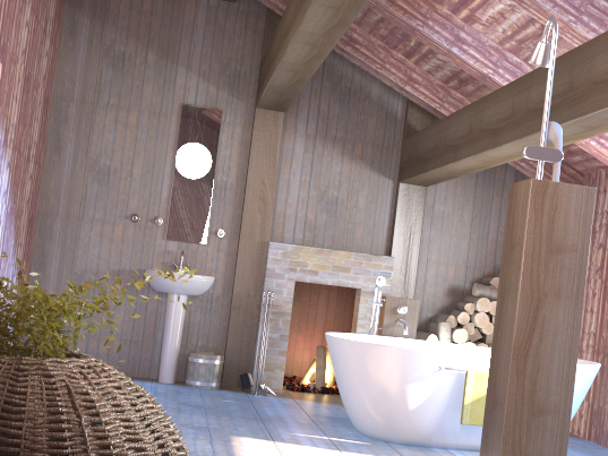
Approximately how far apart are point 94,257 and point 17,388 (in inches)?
263

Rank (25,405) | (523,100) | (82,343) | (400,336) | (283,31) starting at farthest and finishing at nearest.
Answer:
1. (82,343)
2. (400,336)
3. (283,31)
4. (523,100)
5. (25,405)

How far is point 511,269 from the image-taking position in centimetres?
375

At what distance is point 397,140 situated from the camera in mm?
9183

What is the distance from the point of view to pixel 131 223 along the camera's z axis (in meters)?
8.85

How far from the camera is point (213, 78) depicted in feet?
29.5

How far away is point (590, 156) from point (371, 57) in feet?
6.57

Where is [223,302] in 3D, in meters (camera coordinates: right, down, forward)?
(-0.70, 0.66, 8.93)

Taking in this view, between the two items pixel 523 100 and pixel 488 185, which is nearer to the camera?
pixel 523 100

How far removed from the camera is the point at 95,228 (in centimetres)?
881

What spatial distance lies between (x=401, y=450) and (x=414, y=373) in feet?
1.62

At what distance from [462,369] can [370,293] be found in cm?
259

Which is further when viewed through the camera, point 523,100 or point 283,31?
point 283,31

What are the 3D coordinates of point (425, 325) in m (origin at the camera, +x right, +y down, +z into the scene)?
(1.11, 0.90, 9.16)

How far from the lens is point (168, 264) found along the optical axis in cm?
889

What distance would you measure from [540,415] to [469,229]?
5.70 m

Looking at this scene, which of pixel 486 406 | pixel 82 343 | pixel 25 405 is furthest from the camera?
pixel 82 343

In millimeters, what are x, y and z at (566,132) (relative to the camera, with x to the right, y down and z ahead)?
(1444, -524, 5439)

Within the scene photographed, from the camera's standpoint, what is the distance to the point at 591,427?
7792mm

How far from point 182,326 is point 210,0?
2875mm

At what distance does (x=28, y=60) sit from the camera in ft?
24.6

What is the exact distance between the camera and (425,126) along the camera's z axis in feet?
29.9

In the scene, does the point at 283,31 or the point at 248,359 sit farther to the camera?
the point at 248,359
